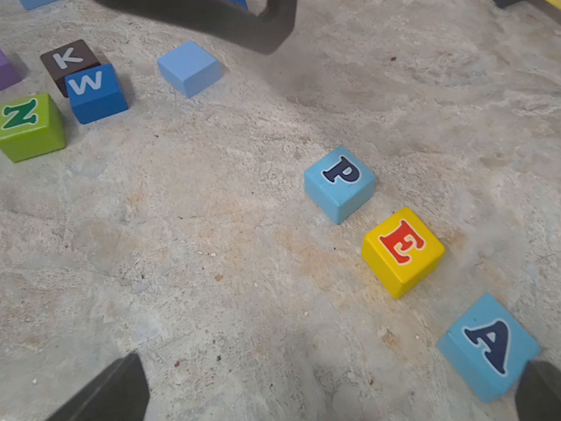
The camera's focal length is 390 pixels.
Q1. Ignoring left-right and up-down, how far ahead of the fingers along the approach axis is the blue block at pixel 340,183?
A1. 4.7in

